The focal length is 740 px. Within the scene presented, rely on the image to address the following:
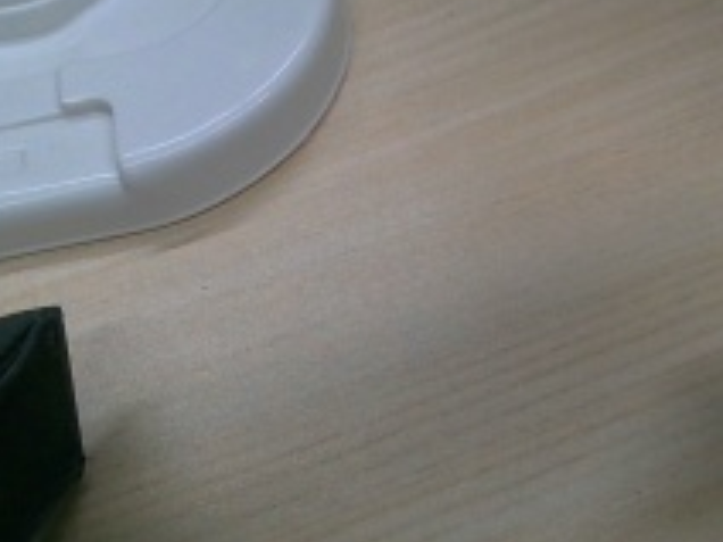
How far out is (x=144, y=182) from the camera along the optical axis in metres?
0.109

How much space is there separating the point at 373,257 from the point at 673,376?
0.047 m

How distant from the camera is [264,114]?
0.113 meters

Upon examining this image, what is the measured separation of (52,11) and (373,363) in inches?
3.12

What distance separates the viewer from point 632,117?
0.408 feet

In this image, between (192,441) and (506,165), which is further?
(506,165)

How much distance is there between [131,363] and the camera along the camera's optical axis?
0.345ft

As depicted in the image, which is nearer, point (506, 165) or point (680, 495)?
point (680, 495)

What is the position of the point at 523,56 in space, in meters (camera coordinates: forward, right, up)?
(0.131, 0.028, 0.038)

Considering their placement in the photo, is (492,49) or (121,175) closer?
(121,175)

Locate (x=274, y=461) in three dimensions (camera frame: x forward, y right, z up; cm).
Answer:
(9.9, -1.2, -2.6)

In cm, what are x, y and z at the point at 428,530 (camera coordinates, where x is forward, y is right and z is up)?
(9.5, 0.9, -3.4)

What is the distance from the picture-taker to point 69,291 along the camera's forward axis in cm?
11.0

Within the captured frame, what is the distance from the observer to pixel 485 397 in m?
0.103

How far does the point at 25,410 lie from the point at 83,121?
0.176 ft

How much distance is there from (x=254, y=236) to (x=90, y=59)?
3.8 centimetres

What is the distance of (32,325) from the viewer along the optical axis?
0.254 ft

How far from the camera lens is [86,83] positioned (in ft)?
0.375

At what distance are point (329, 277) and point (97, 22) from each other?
0.196 ft

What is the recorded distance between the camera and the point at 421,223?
11.5cm

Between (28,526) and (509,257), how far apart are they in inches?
2.91
